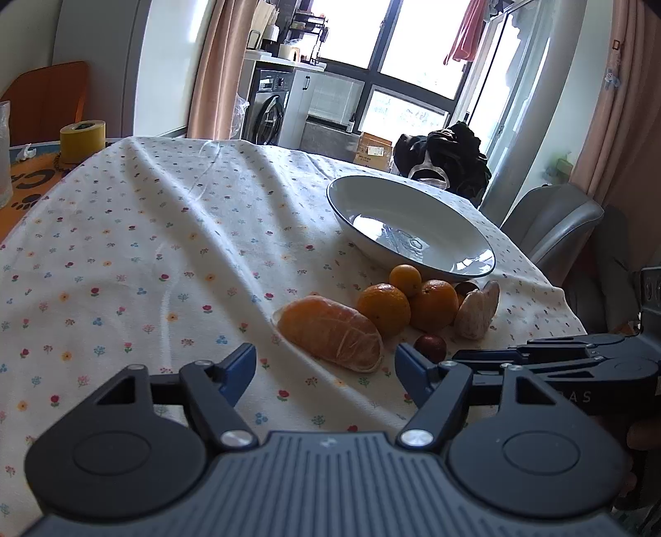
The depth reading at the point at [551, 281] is 110 cm.
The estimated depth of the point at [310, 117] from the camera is 263 cm.
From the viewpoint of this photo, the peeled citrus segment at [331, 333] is 20 cm away.
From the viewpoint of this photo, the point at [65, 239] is 20 cm away.
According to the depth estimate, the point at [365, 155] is 237 cm from the camera.
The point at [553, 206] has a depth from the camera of 98 cm.
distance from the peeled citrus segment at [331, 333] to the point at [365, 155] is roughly 242 cm
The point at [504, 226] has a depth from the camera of 122 cm.
